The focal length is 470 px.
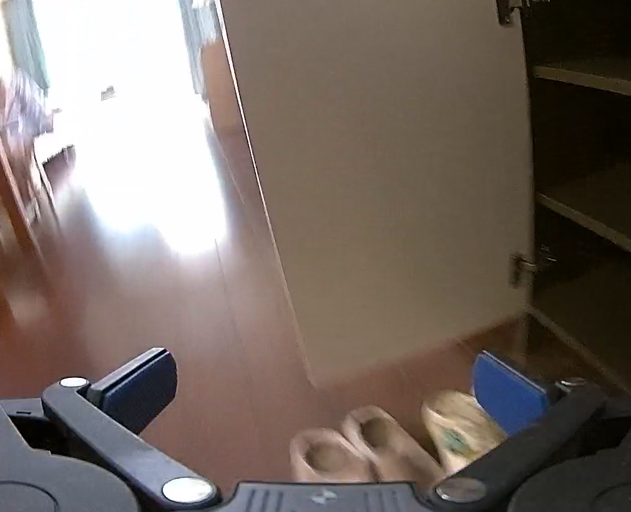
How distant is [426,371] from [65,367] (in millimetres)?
880

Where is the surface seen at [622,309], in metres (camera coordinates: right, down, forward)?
(0.503, 0.090, 0.647)

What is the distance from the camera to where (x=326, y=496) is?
60mm

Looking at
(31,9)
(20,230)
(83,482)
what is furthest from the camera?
(31,9)

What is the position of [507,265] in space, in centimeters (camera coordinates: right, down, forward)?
(32.0, 1.7, 73.7)

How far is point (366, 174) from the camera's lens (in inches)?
24.05

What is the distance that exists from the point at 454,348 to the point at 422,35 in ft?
1.917

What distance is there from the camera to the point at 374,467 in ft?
2.094

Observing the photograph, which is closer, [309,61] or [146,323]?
[309,61]

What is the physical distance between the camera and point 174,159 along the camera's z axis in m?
2.855

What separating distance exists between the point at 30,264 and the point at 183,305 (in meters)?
1.068

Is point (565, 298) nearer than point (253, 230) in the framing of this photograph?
Yes

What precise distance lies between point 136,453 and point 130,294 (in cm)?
138.6

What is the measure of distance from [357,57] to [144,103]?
4533mm

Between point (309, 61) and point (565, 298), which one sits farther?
point (565, 298)

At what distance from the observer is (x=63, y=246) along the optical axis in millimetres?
1880

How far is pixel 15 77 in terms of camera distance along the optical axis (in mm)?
2728

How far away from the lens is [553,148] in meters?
0.666

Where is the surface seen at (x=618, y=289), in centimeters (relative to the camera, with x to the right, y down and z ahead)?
(52.7, 5.9, 69.3)

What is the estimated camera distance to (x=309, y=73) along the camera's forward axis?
0.538 metres

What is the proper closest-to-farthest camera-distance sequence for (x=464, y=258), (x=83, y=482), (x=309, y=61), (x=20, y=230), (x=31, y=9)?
(x=83, y=482), (x=309, y=61), (x=464, y=258), (x=20, y=230), (x=31, y=9)

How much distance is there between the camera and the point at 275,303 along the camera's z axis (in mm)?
1149

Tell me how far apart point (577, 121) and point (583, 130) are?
0.022m
